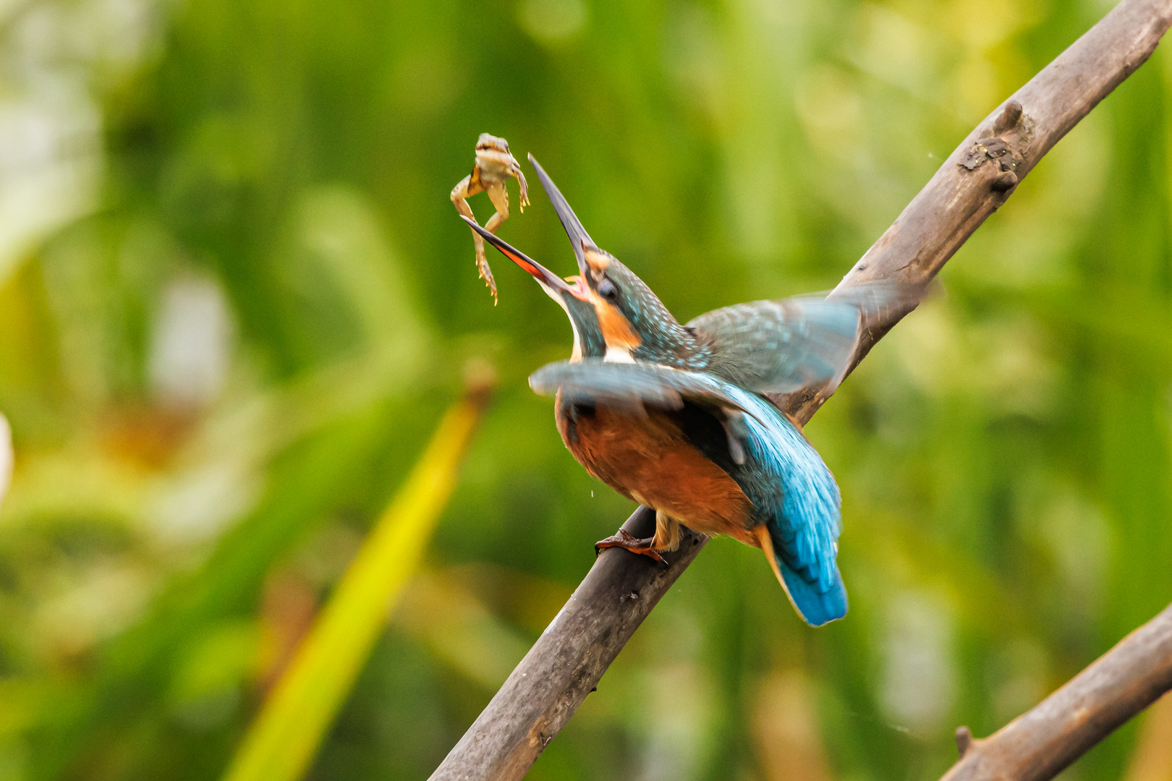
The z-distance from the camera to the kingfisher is 47.7 centimetres.
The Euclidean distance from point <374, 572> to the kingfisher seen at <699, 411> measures 25.4 centimetres.
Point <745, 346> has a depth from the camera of 51.5 centimetres.
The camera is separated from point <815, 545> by 49.4 centimetres.
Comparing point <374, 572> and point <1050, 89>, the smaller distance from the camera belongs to point <1050, 89>.
